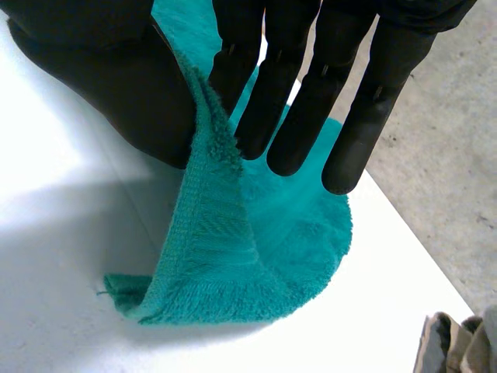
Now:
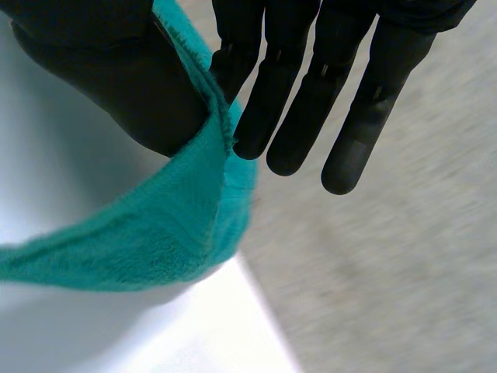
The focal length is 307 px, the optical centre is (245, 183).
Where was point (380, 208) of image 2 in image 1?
out of view
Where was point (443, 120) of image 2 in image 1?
out of view
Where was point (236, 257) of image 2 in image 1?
[384, 193]
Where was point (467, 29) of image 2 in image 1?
out of view
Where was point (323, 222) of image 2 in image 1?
[477, 149]
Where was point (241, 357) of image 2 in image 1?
[418, 275]
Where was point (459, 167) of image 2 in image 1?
out of view
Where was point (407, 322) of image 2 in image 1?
out of view
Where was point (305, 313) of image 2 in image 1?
[461, 238]
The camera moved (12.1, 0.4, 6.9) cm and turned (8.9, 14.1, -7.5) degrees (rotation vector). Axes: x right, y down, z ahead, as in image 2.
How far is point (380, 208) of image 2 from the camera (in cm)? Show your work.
In image 1: out of view, so can't triangulate
Depth by eye: about 48.8 cm
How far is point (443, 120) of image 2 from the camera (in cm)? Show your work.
In image 1: out of view, so can't triangulate
Depth by eye: about 46.0 cm
